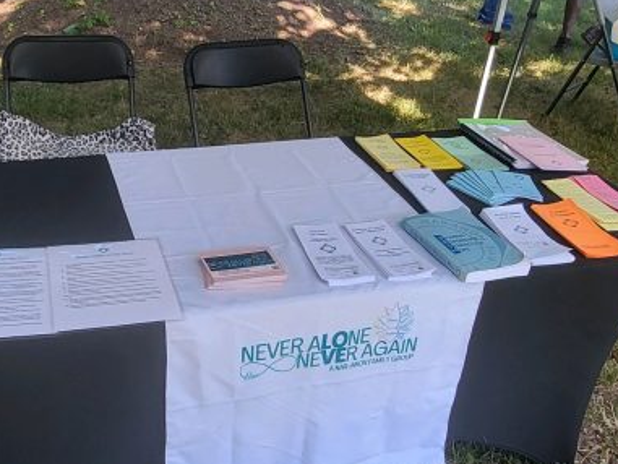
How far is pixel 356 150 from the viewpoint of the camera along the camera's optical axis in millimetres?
2505

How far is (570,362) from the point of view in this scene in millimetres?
2191

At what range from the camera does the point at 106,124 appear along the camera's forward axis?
4.36 meters

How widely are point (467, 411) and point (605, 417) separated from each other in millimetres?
837

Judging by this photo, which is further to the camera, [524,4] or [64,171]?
[524,4]

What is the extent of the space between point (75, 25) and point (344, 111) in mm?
2007

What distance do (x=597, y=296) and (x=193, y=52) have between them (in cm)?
191

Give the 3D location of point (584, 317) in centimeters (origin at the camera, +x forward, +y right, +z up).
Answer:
(208, 70, -22)

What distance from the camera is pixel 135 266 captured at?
5.64 ft

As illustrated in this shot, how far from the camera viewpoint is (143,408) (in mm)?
1700

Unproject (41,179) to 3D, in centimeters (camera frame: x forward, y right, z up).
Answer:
(210, -77, 15)

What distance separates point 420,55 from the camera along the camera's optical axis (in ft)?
19.8

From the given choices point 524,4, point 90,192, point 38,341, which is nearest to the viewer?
point 38,341

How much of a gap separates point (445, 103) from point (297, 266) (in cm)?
367

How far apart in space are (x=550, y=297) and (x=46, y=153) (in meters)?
2.08

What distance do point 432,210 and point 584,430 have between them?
1058 mm

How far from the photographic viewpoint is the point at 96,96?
4742 mm

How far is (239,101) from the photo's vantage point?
4.86m

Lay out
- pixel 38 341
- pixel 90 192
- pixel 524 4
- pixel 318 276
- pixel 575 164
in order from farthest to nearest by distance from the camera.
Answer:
pixel 524 4
pixel 575 164
pixel 90 192
pixel 318 276
pixel 38 341

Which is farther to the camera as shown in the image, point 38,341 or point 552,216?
point 552,216

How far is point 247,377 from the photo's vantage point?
5.66 ft

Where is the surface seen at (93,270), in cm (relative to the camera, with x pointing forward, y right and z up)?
(169, -49, -9)

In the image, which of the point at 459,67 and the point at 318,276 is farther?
the point at 459,67
